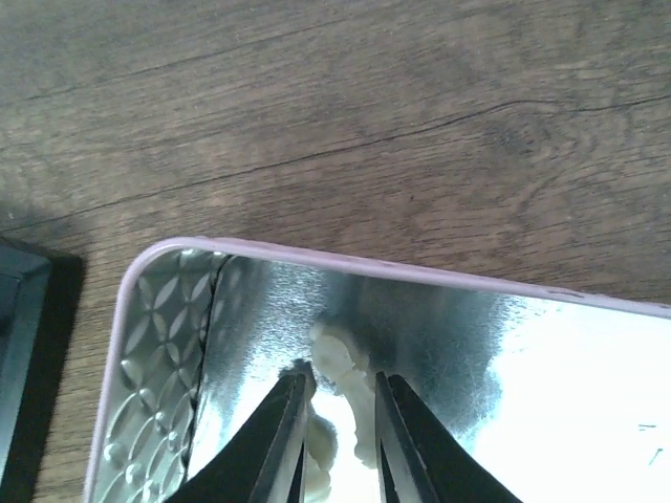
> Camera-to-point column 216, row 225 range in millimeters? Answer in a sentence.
The range from the camera to point column 216, row 225 is 127 millimeters.
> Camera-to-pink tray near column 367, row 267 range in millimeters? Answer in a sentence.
The range from the camera to the pink tray near column 367, row 267 is 73 millimeters.
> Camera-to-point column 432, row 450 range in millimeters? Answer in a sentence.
The range from the camera to point column 432, row 450 is 60 millimeters.
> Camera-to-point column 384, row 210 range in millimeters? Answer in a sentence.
The range from the camera to point column 384, row 210 is 120 millimeters.
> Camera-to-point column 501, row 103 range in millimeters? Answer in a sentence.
The range from the camera to point column 501, row 103 is 116 millimeters.
